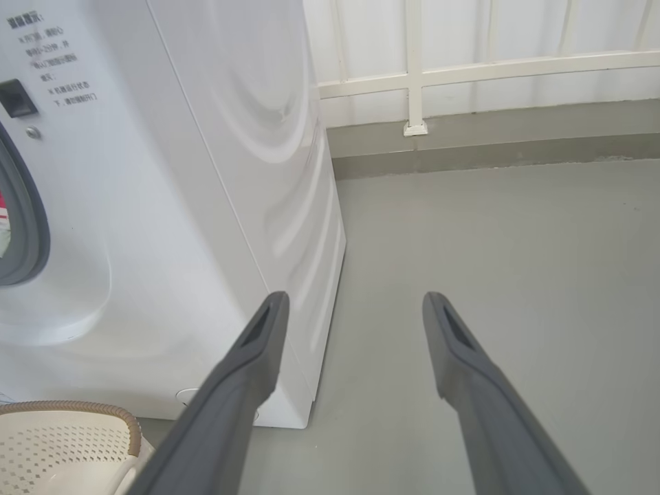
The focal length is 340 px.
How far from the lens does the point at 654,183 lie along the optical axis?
2.289ft

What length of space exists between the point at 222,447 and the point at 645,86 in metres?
1.29

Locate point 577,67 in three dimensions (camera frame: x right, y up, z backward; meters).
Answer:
(0.612, 0.445, -0.785)

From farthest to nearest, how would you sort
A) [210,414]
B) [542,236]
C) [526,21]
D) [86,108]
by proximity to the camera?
1. [526,21]
2. [542,236]
3. [86,108]
4. [210,414]

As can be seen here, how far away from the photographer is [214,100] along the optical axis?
25.4 centimetres

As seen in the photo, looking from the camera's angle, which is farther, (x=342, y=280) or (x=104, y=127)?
(x=342, y=280)

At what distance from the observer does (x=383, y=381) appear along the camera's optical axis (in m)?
0.48

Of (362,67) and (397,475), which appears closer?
(397,475)

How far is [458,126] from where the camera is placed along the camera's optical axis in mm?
945

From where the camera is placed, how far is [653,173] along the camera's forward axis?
0.72 metres

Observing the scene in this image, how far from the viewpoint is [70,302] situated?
34.4cm

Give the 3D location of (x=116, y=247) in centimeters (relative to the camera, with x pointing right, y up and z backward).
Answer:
(-15.8, 0.0, -25.3)

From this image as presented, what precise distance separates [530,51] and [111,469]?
118.7 cm

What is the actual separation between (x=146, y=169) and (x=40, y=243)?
174mm

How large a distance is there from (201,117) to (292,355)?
0.27 m

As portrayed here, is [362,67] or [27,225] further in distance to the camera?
[362,67]

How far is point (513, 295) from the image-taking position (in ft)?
1.81

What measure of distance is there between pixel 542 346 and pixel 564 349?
0.092ft

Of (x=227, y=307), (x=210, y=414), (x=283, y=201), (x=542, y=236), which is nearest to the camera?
(x=210, y=414)

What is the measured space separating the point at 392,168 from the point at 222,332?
0.72 m

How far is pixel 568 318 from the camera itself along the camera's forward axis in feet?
1.63

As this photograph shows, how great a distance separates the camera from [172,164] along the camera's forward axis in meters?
0.21

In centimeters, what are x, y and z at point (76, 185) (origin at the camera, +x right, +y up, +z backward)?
(-18.0, 4.4, -24.2)
